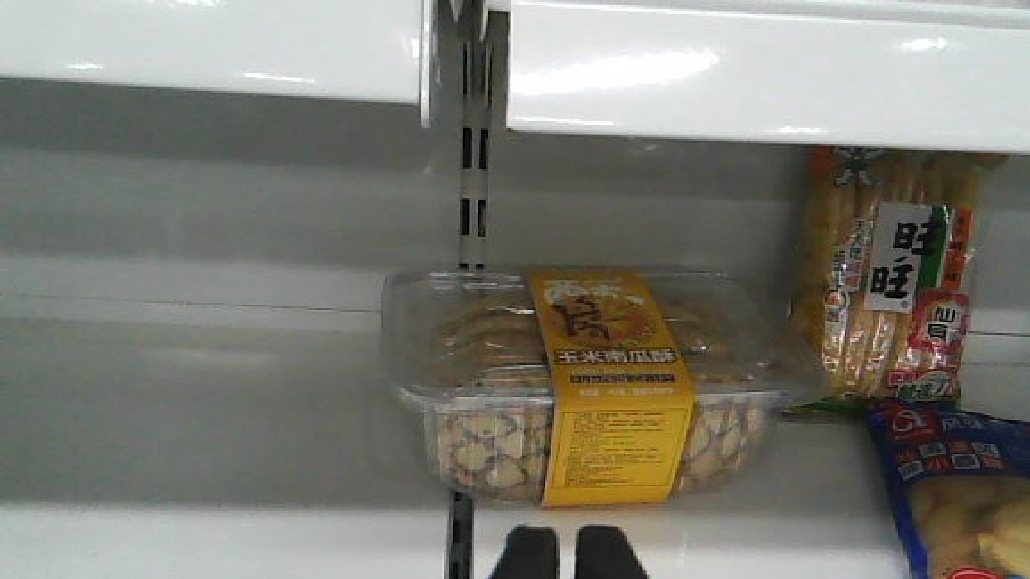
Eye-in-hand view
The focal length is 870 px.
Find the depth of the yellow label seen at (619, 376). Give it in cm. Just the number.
45.2

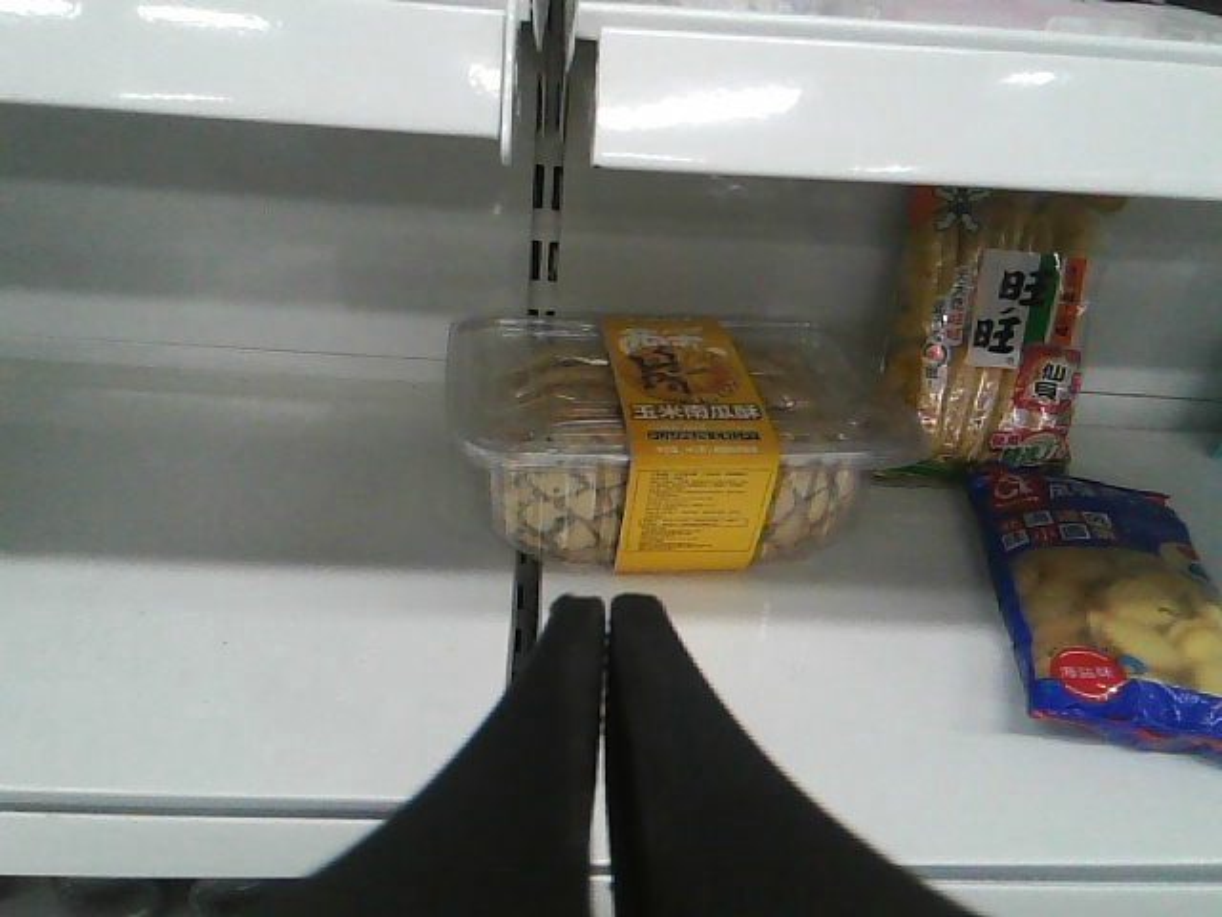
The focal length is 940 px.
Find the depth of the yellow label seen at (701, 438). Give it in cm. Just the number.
44.8

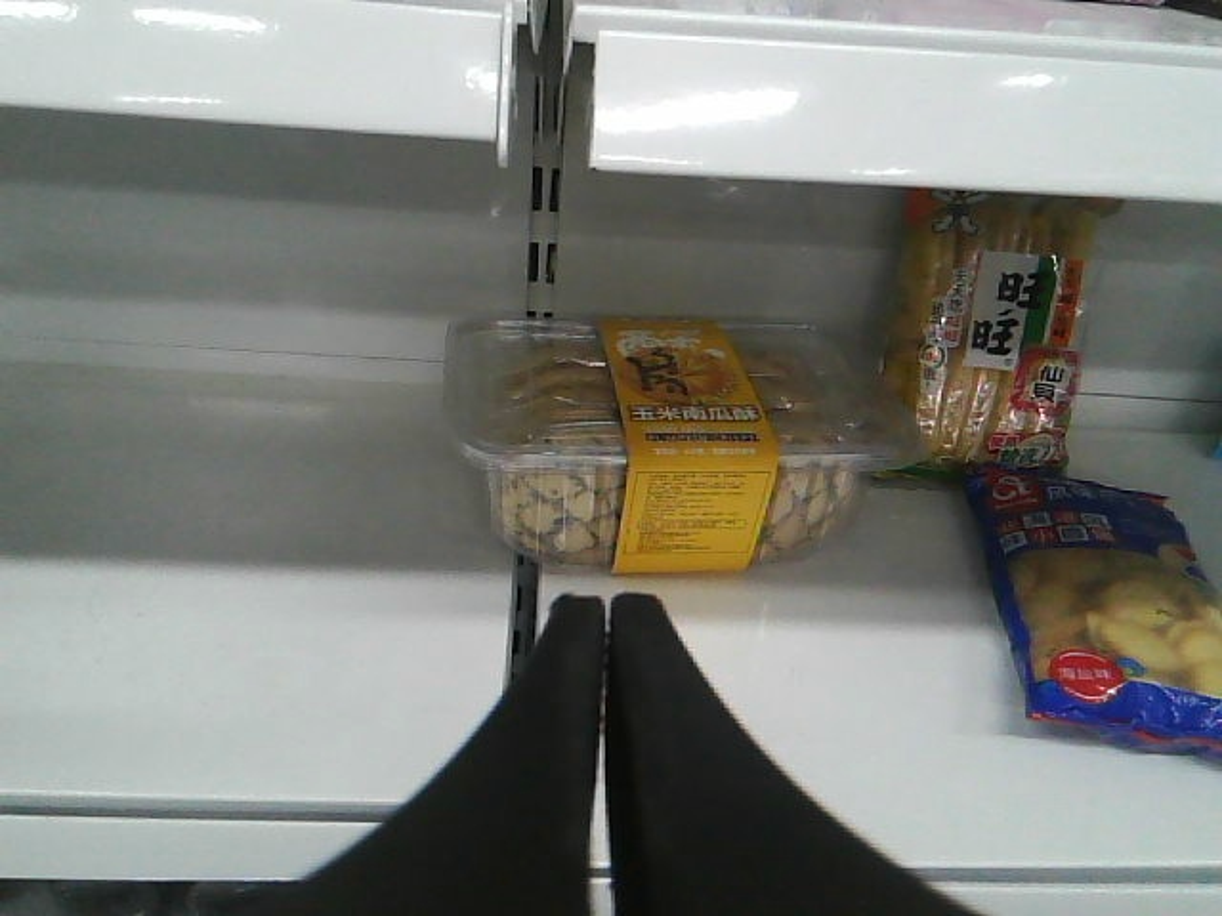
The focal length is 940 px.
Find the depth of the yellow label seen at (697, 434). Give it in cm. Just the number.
45.2

